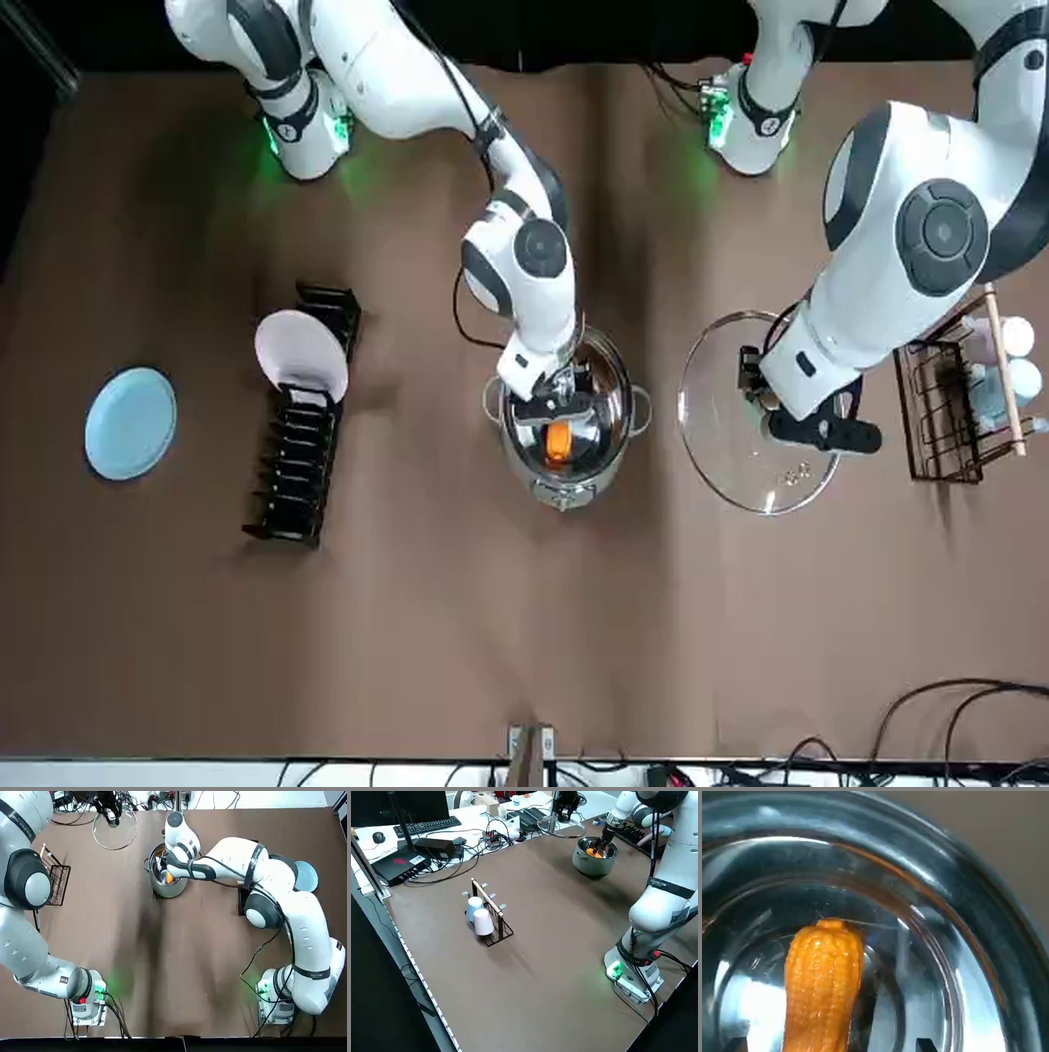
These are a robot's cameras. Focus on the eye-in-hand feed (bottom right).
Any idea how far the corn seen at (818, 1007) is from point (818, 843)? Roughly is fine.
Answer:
108mm
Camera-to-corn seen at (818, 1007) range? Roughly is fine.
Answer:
169mm
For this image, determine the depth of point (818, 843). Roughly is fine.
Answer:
199mm
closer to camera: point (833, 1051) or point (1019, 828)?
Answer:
point (833, 1051)
